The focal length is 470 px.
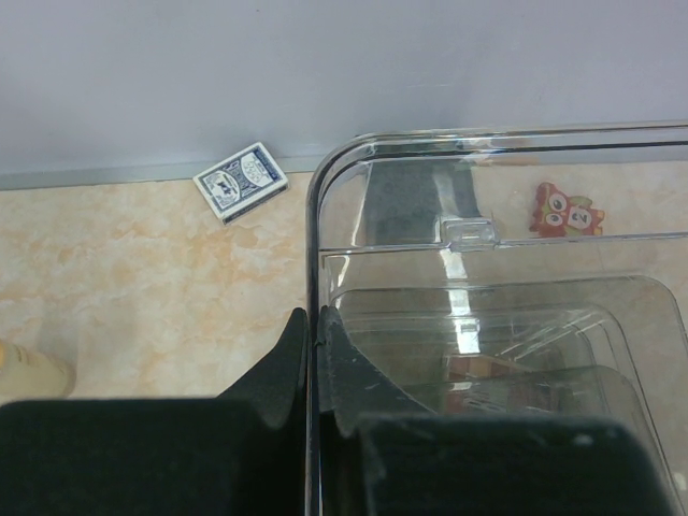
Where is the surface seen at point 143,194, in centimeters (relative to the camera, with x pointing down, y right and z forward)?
(-7.5, -23.5, 53.0)

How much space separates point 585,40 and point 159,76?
413 millimetres

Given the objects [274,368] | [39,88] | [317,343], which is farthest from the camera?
[39,88]

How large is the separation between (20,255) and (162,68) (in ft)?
0.873

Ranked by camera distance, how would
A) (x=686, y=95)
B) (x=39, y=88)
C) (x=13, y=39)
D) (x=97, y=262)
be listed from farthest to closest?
1. (x=686, y=95)
2. (x=97, y=262)
3. (x=39, y=88)
4. (x=13, y=39)

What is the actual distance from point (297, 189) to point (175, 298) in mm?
183

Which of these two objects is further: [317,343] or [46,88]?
[46,88]

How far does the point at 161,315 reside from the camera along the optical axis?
47.5 centimetres

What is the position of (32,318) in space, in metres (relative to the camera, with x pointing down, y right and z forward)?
(0.064, -0.329, 0.467)

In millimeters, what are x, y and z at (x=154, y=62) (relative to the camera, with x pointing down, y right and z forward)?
(-185, -180, 427)

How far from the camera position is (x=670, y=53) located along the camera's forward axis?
1.575 ft

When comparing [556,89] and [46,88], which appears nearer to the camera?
[46,88]

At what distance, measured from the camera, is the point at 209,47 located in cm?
41.9

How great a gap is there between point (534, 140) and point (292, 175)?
400mm

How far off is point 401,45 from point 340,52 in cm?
5.8

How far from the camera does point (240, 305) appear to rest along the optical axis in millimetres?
482

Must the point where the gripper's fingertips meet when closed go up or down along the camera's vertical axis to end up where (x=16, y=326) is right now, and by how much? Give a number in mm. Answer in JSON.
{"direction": "down", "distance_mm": 52}

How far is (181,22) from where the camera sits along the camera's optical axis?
391 mm

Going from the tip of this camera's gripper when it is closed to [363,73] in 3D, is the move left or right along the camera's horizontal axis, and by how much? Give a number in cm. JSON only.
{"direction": "right", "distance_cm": 2.8}

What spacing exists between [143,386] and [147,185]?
233 millimetres

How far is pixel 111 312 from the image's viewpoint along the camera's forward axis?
0.474 meters

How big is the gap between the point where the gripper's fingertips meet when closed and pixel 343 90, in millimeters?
389

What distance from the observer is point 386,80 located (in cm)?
48.0

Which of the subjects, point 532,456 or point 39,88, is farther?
point 39,88

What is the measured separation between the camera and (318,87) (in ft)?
1.569

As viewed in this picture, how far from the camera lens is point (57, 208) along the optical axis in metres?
0.519

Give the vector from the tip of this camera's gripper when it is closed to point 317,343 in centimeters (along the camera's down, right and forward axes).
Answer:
(0.2, 0.2, -3.4)
